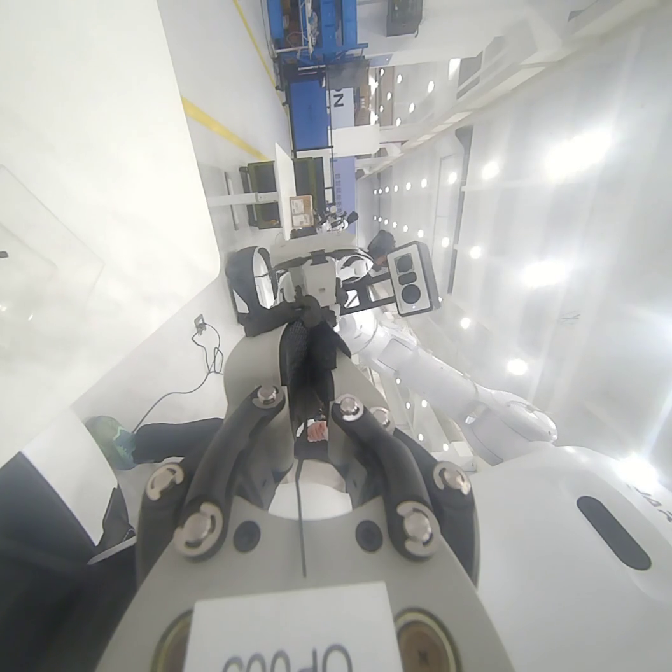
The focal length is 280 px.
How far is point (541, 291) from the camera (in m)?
4.44
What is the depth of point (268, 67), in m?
4.02
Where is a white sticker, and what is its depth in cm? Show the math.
Pixel: (340, 629)
Edges: (191, 627), (393, 627)
Apparent size = 393 - 191 = 202 px
Physical size ≈ 3.5 cm
Depth = focal length × physical size / apparent size = 280 × 3.5 / 202 = 4.9 cm
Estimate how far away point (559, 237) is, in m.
4.17
